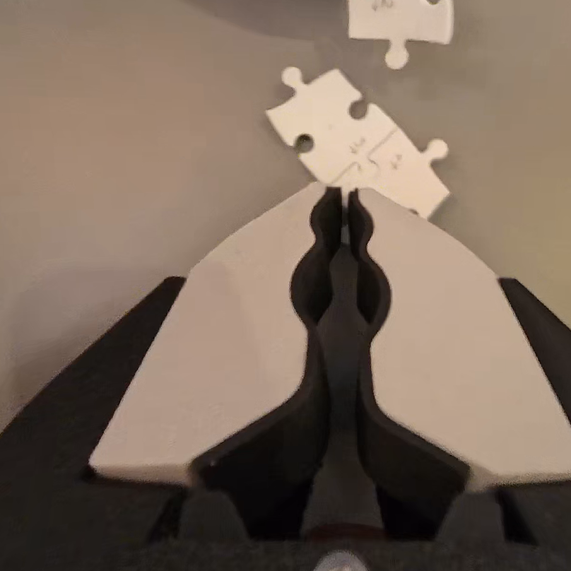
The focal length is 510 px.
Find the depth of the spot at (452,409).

I'd estimate 7.1 cm.

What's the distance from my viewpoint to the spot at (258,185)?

Depth: 15.0 cm.

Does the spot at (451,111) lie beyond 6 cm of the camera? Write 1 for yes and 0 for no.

1

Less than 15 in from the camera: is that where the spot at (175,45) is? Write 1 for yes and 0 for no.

1

